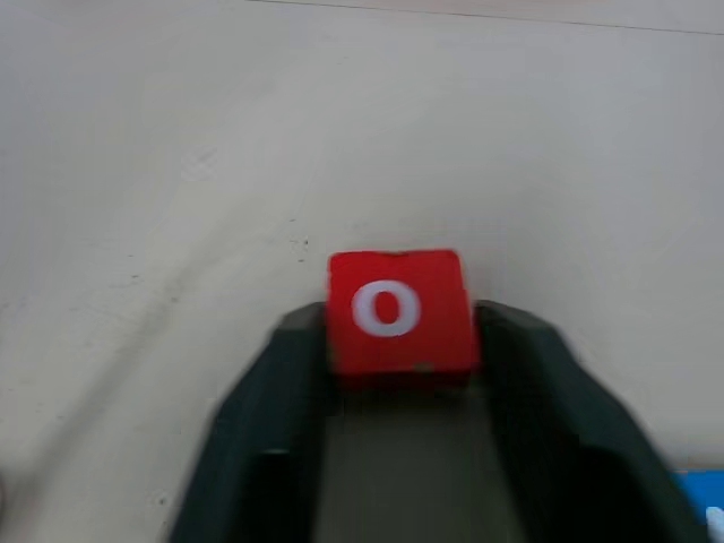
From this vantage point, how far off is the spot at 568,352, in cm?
It's about 7.3 cm away.
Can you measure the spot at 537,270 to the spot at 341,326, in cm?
5.5 cm or so.
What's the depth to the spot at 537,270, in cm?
11.3 cm, roughly.
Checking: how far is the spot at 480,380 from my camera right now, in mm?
Roughly 96 mm.
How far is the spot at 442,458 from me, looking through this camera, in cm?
About 9.1 cm from the camera.
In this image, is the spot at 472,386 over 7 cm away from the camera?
Yes
